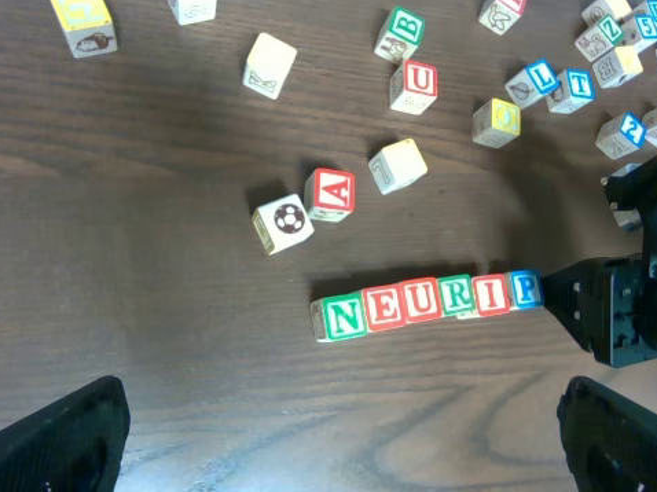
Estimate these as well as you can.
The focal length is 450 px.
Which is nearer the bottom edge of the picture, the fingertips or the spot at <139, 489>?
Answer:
The spot at <139, 489>
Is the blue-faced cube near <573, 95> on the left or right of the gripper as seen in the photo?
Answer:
right
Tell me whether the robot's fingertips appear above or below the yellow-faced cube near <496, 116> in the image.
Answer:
Below
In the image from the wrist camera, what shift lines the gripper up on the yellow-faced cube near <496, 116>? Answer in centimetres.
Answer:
right: 13.5 / up: 0.3
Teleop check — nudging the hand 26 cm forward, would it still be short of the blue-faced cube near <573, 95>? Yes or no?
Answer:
Yes
